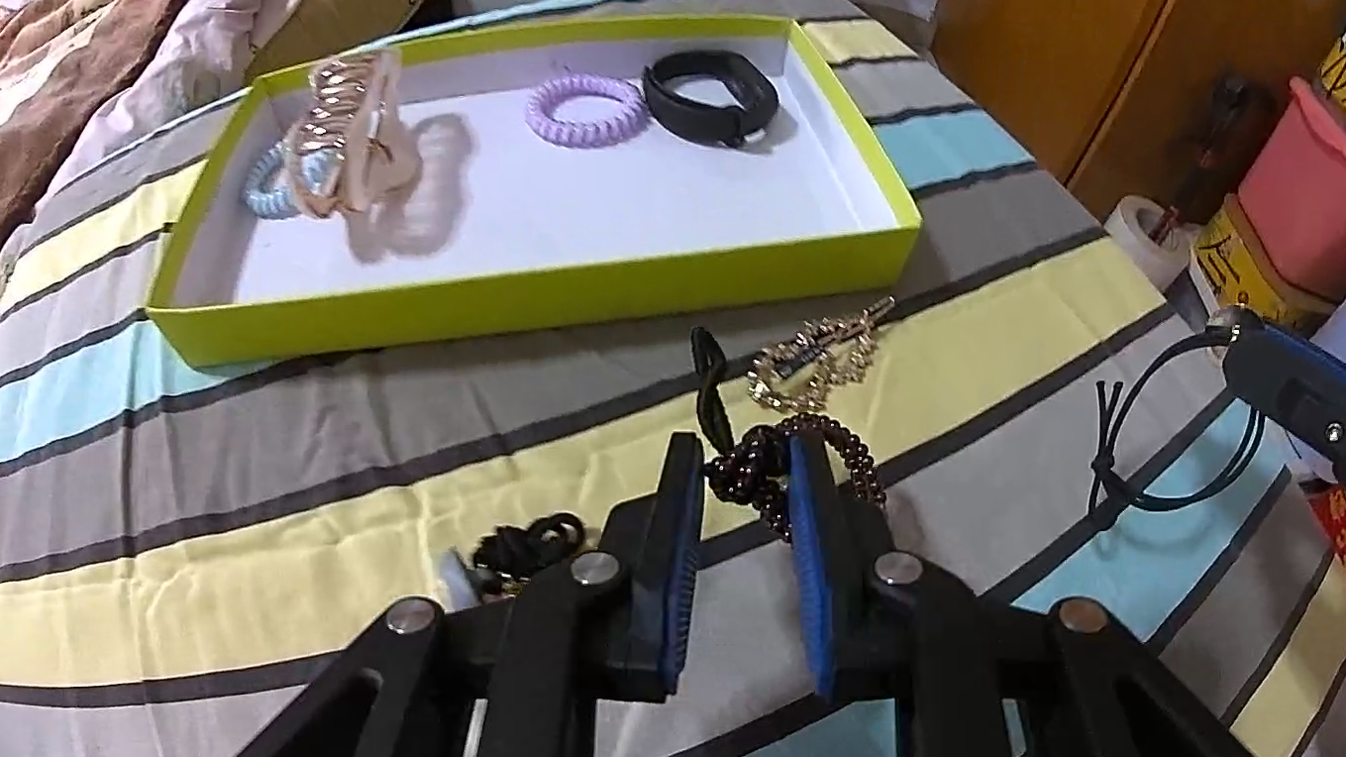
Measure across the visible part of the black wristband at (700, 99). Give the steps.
Actual size ≈ 5.9 cm
Edge pixels: (645, 99), (777, 99)
Size in pixels = 777 − 645 = 132 px
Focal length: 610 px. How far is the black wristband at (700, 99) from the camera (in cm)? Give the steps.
Depth = focal length × actual size / size in pixels = 610 × 5.9 / 132 = 27.3 cm
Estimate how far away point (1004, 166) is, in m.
0.29
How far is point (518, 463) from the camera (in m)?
0.17
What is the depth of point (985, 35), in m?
1.04
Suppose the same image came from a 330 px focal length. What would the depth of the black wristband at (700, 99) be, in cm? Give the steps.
Depth = focal length × actual size / size in pixels = 330 × 5.9 / 132 = 14.8 cm
